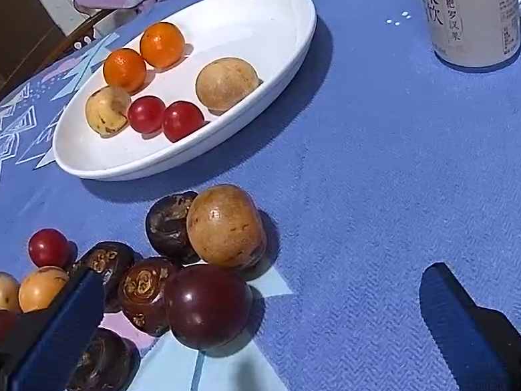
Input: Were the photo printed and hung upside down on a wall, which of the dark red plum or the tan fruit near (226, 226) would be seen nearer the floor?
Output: the tan fruit
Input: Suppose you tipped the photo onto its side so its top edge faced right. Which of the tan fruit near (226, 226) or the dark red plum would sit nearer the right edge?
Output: the tan fruit
